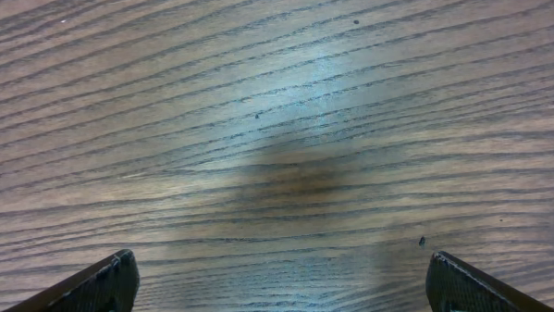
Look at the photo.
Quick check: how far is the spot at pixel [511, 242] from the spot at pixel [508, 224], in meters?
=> Roughly 0.009 meters
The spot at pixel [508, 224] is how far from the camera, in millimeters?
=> Roughly 141 millimeters
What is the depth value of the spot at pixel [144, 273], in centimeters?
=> Roughly 15.3 centimeters
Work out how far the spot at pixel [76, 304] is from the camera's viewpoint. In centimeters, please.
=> Roughly 6.8 centimeters
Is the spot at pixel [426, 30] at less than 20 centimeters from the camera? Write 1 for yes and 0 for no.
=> 1
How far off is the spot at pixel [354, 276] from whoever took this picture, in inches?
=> Roughly 5.8 inches
